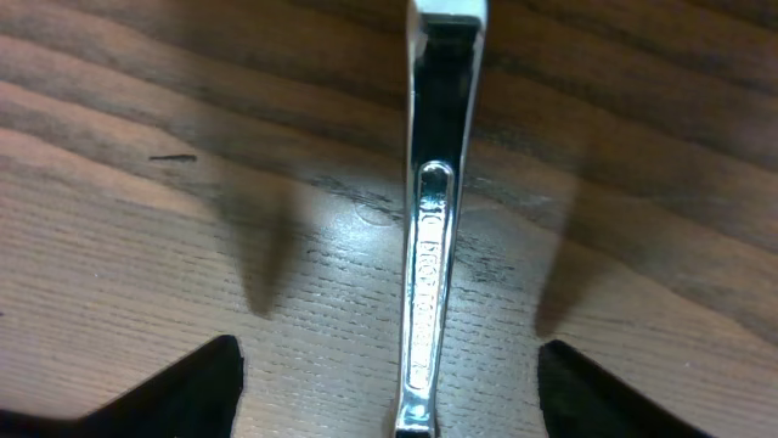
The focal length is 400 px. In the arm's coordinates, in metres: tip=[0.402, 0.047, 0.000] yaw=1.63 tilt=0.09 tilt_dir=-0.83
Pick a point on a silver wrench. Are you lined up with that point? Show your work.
Silver wrench: pixel (446, 22)
Going straight down, the gripper lands at: (390, 327)
Gap right in the image ≈ 0.008 m
Gap up in the image ≈ 0.073 m
Image right, in the arm's axes = (cos(yaw), sin(yaw)) = (cos(1.63), sin(1.63)) = (-0.059, 0.998)
Image up, in the arm's axes = (-sin(yaw), cos(yaw)) = (-0.998, -0.059)
Move = gap right × image right + gap up × image up = 0.008 × (-0.059, 0.998) + 0.073 × (-0.998, -0.059) = (-0.073, 0.004) m
Target = tip + move = (0.402, 0.047) + (-0.073, 0.004) = (0.329, 0.051) m
Distance to move = √((-0.073)² + 0.004²) = 0.073 m
Lined up (within 0.02 m)? 0.073 ≥ 0.02, so no
